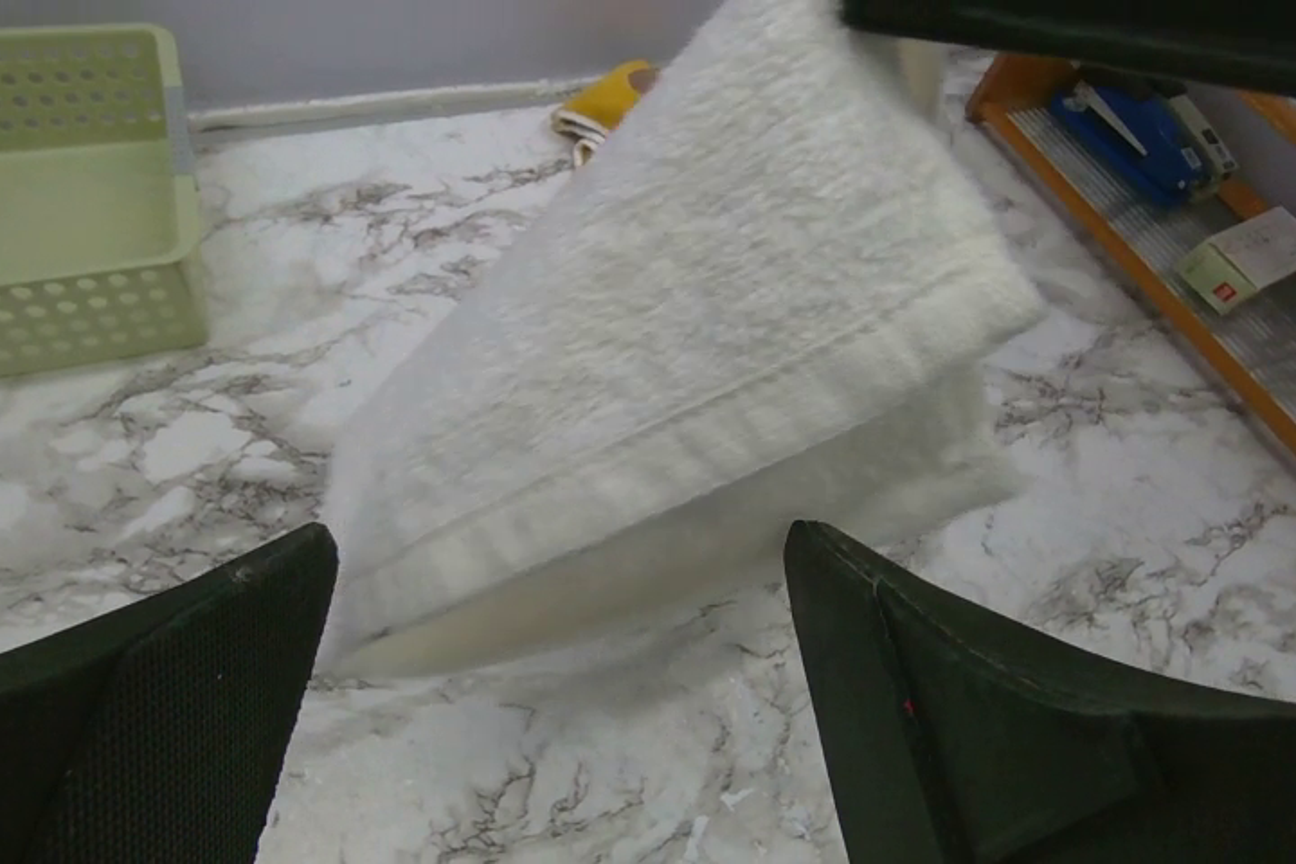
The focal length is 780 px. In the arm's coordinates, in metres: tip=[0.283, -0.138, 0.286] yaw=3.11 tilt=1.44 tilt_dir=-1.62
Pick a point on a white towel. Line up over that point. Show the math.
White towel: at (693, 382)
Where the gripper would land: (559, 539)
Offset right in the image ≈ 0.015 m
Offset up in the image ≈ 0.005 m
Image right, in the arm's axes = (cos(yaw), sin(yaw)) = (cos(3.11), sin(3.11)) = (-1.000, 0.032)
Image up, in the arm's axes = (-sin(yaw), cos(yaw)) = (-0.032, -1.000)
Move = offset right × image right + offset up × image up = 0.015 × (-1.000, 0.032) + 0.005 × (-0.032, -1.000) = (-0.015, -0.005) m
Target = tip + move = (0.283, -0.138) + (-0.015, -0.005) = (0.268, -0.143) m
Length of the move = √((-0.015)² + (-0.005)²) = 0.016 m
Lined up before moving (within 0.02 m)? 0.016 < 0.02, so yes
